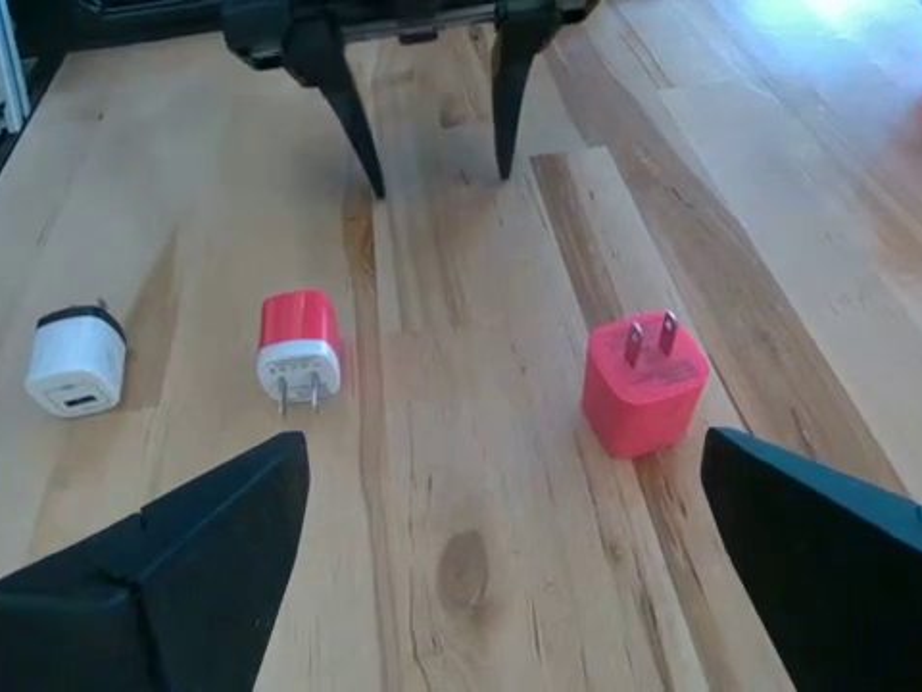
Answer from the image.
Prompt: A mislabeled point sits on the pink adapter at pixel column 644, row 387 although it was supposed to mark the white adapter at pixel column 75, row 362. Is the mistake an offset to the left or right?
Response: right

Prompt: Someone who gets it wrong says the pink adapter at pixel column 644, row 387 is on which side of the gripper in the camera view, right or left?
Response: left

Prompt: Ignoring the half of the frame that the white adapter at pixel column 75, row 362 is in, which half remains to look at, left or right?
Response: right

